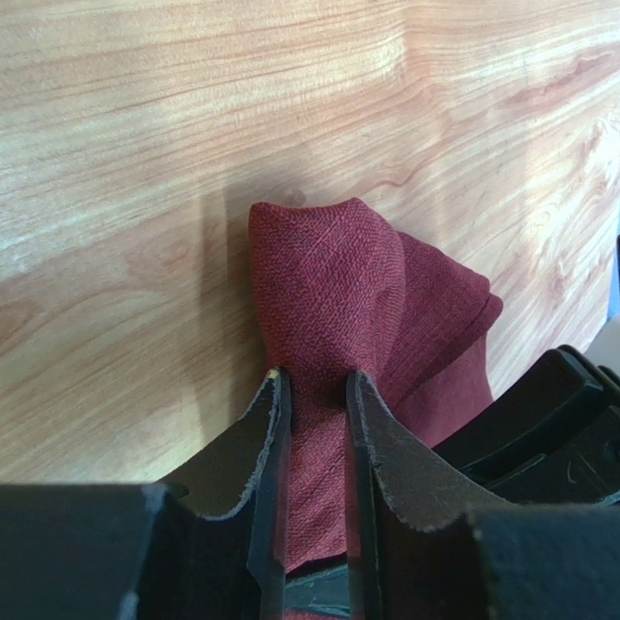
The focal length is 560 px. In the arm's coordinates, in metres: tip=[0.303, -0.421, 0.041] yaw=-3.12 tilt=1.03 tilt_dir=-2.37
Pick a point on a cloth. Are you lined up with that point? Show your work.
Cloth: at (374, 306)
Spot straight below the gripper: (243, 362)
Gap right in the image ≈ 0.034 m
Gap up in the image ≈ 0.014 m
Image right, in the arm's axes = (cos(yaw), sin(yaw)) = (cos(-3.12), sin(-3.12)) = (-1.000, -0.022)
Image up, in the arm's axes = (-sin(yaw), cos(yaw)) = (0.022, -1.000)
Move = gap right × image right + gap up × image up = 0.034 × (-1.000, -0.022) + 0.014 × (0.022, -1.000) = (-0.034, -0.015) m
Target = tip + move = (0.303, -0.421) + (-0.034, -0.015) = (0.269, -0.436) m
Distance to move = √((-0.034)² + (-0.015)²) = 0.037 m
Lined up (within 0.02 m)? 0.037 ≥ 0.02, so no
